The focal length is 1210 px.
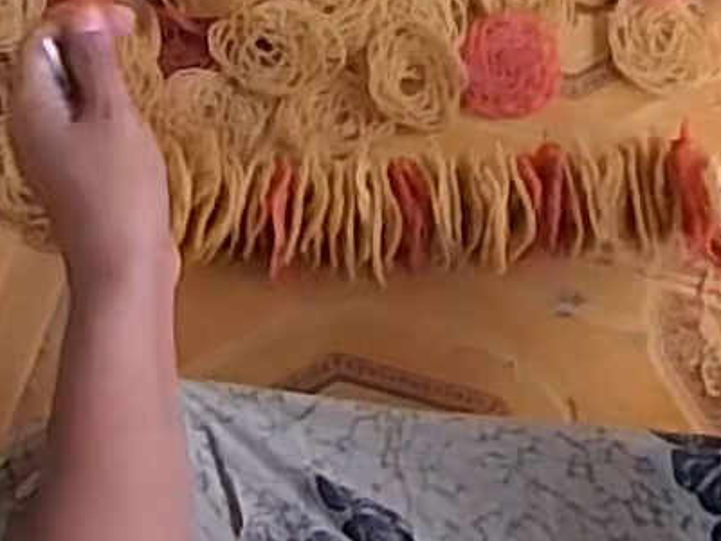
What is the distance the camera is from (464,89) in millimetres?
689

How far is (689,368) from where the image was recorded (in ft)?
2.14

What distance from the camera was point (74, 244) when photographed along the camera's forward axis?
482mm

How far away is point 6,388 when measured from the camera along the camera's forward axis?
2.089 feet

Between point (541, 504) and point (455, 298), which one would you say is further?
point (455, 298)

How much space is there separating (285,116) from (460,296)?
0.463ft

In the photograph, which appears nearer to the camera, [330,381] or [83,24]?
[83,24]

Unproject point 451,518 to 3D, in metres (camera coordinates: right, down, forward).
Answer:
(0.041, 0.112, 0.548)

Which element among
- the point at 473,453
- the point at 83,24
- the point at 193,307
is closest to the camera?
the point at 83,24

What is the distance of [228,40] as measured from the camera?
0.68m

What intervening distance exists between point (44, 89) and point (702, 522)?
34.2 centimetres

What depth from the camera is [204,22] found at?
67.4cm

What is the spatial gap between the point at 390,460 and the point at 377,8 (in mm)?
259

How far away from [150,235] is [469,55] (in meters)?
0.27

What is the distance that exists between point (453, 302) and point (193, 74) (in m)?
0.19

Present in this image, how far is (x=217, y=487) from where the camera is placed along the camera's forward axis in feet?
1.68

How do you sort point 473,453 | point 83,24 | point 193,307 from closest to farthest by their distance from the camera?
point 83,24
point 473,453
point 193,307

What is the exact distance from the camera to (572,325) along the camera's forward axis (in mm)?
656

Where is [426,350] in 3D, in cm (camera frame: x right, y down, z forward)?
(3.5, 4.3, 65.3)

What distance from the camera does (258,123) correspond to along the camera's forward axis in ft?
2.24

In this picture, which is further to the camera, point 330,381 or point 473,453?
point 330,381

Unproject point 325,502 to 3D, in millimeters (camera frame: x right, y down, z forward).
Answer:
(-15, 100, 521)

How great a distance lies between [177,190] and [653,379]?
26.9 cm
